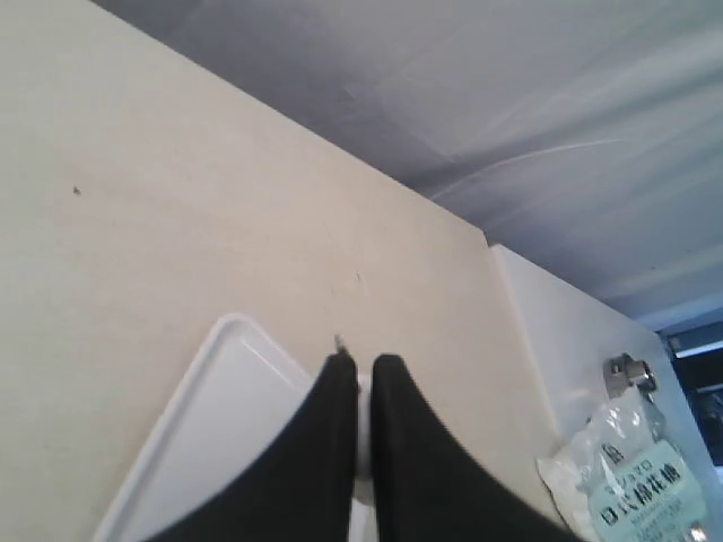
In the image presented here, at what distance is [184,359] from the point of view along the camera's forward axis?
0.388 meters

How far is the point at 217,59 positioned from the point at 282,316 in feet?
1.201

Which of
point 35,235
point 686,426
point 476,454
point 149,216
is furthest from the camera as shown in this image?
point 686,426

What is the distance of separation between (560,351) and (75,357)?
92.0cm

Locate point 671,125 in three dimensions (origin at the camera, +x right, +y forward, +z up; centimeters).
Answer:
(52.6, 94.8, 20.2)

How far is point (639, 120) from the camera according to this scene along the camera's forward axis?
0.921 meters

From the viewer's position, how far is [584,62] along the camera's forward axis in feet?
2.554

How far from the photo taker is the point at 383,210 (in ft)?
2.426

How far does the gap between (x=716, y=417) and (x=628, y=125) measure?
4736mm

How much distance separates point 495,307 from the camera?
914mm

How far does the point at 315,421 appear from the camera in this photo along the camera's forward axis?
0.087 metres

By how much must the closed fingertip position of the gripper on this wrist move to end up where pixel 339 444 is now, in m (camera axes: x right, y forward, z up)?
(-0.005, -0.038, 0.003)

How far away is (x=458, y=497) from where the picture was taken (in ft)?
0.223

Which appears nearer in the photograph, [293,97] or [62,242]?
[62,242]

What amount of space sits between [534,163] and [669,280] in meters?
0.955

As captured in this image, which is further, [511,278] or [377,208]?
[511,278]

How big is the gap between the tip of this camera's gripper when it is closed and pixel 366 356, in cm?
44.9

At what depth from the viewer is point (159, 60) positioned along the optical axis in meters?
0.506

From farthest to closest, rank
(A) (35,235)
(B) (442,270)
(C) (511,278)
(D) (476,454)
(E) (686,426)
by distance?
(E) (686,426), (C) (511,278), (B) (442,270), (D) (476,454), (A) (35,235)

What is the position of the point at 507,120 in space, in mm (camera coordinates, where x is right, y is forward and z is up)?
(230, 866, 195)

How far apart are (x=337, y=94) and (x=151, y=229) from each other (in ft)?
1.384

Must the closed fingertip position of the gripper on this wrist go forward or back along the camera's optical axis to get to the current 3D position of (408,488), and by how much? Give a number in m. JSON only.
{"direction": "back", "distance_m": 0.050}

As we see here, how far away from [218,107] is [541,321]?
74.5 centimetres

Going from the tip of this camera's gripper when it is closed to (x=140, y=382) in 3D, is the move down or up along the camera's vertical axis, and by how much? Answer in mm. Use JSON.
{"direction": "down", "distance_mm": 55}

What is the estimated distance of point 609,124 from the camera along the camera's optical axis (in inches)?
36.14

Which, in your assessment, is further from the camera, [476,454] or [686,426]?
[686,426]

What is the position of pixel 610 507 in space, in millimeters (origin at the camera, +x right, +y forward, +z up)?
(339, 758, -354)
